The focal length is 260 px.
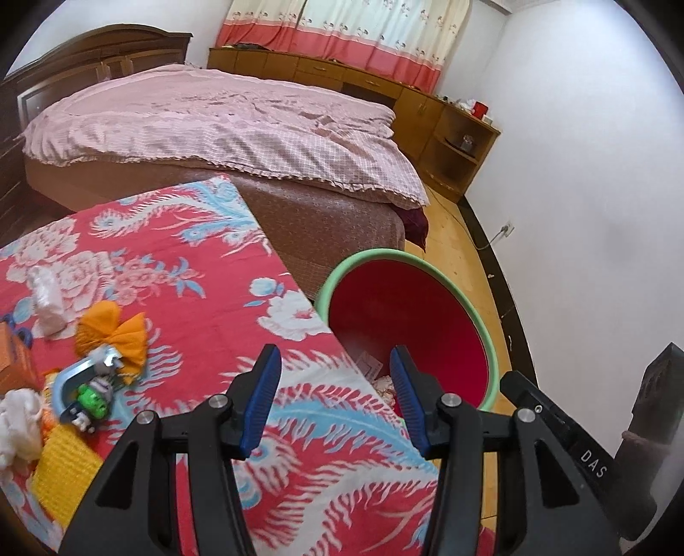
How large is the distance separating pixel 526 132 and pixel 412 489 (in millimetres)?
2032

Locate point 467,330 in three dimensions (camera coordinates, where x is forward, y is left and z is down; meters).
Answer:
(0.344, -0.186, 0.068)

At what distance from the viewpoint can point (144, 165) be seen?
52.1 cm

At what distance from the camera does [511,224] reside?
4.369 feet

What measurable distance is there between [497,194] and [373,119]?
1.047 m

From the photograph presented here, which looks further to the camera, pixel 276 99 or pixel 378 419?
pixel 276 99

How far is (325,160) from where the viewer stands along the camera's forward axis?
0.586 meters

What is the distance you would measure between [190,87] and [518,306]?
2.227 m

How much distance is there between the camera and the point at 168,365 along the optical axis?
0.516 feet

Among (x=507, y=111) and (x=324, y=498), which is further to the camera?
(x=507, y=111)

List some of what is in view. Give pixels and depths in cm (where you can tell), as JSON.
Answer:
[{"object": "red bin", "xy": [475, 319], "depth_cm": 33.5}, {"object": "cloth-covered table", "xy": [180, 274], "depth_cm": 21.3}, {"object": "orange box", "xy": [13, 355]}]

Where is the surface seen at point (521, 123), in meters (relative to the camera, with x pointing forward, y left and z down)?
(1.293, -1.323, -1.153)

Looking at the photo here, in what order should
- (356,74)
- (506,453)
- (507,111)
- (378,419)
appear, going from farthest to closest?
(356,74) > (507,111) > (378,419) > (506,453)

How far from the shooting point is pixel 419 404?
7.8 centimetres

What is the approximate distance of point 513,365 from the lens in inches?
39.77

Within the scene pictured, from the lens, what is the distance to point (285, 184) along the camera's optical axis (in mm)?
574

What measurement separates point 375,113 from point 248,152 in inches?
41.86

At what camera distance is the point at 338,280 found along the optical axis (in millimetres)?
288
